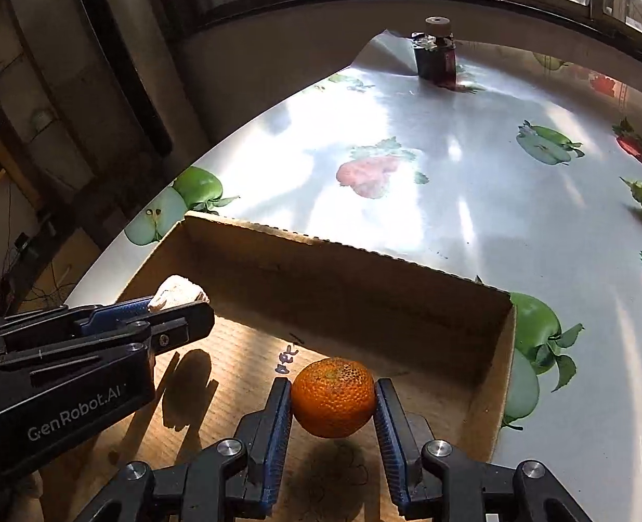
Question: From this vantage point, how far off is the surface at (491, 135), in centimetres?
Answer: Somewhere near 26.7 cm.

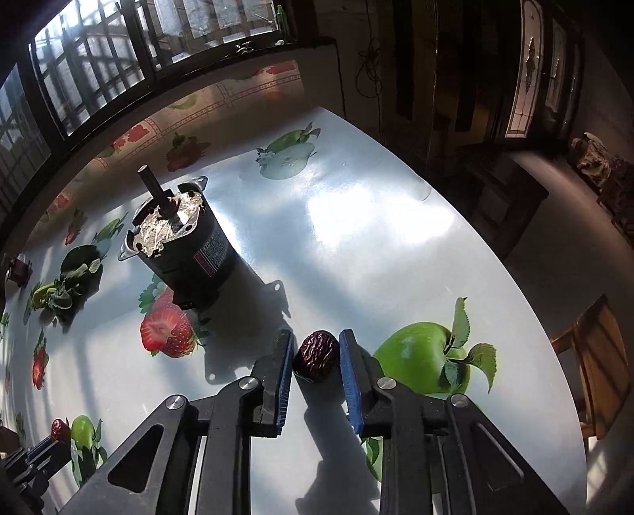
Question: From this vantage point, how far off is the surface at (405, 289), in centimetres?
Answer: Somewhere near 12.1 cm.

